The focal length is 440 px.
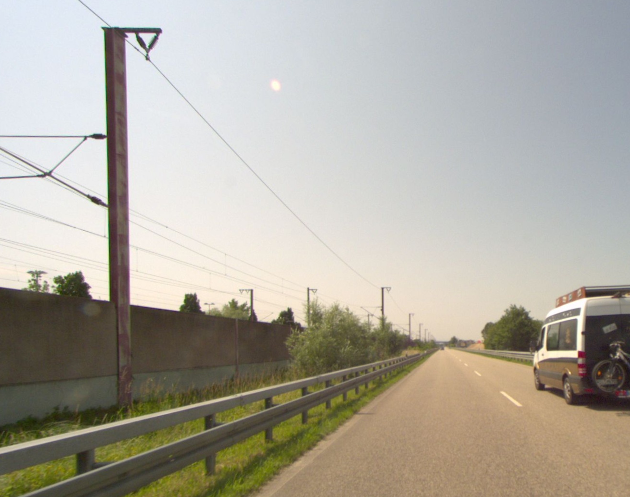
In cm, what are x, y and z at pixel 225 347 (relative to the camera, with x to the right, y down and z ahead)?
(-380, 455, 2128)

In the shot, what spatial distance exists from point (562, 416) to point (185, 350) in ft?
47.2

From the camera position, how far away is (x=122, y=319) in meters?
15.4

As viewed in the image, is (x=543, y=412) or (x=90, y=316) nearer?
(x=543, y=412)

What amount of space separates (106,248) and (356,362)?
13430mm

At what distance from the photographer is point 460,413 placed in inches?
374

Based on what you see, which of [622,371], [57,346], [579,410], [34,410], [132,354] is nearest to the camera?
[622,371]

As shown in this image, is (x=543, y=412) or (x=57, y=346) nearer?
(x=543, y=412)

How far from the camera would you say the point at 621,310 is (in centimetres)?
680

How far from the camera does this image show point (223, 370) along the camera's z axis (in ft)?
68.1

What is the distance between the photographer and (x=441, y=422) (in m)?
8.67

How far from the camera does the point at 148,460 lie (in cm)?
808

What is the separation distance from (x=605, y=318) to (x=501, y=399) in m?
5.24

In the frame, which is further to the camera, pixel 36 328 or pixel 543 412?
pixel 36 328

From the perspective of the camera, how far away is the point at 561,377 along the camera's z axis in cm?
961

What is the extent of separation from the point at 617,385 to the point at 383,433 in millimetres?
4486

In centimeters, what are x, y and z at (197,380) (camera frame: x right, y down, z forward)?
(-447, 534, 1876)

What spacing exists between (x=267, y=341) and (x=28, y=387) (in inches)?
558

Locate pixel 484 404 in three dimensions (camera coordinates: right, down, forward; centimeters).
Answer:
(448, 407, 1062)

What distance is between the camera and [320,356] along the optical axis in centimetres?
2238

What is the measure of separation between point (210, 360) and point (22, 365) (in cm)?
818

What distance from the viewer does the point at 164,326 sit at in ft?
57.1

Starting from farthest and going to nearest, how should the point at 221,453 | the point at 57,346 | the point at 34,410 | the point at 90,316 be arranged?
the point at 90,316 > the point at 57,346 > the point at 34,410 > the point at 221,453
